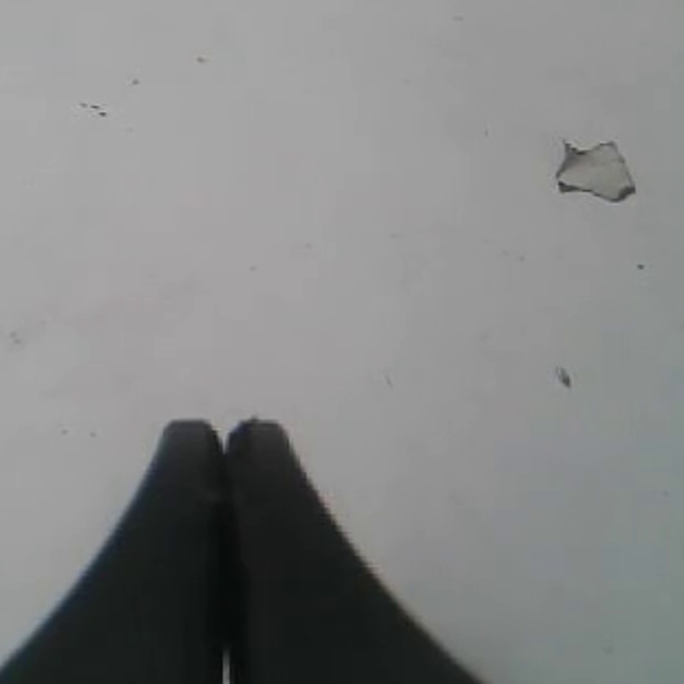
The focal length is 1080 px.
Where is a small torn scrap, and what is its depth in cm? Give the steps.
Pixel: (596, 171)
Edges: (557, 172), (629, 172)
Apparent size = 629 − 557 = 72 px
Real size ≈ 2.0 cm
Distance from the camera = focal length × real size ÷ apparent size = 1080 × 2.0 ÷ 72 = 30.0 cm
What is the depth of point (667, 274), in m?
0.274
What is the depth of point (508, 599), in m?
0.219
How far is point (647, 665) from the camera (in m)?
0.211
